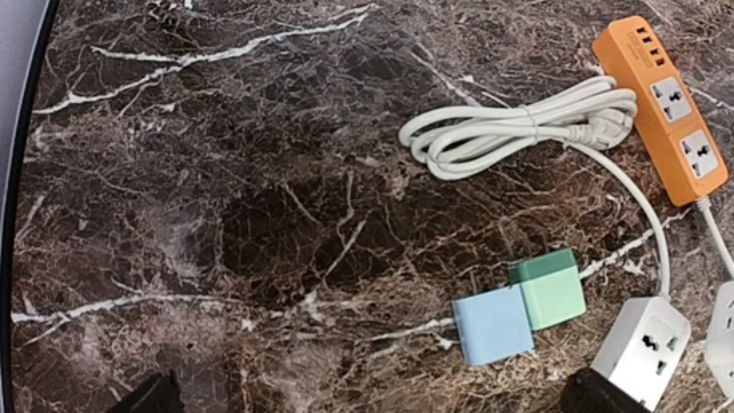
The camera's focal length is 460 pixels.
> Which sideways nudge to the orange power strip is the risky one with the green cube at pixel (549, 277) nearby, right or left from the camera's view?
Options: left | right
left
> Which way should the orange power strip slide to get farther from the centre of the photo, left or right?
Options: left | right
right
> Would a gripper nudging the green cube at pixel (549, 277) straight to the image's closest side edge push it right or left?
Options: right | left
right
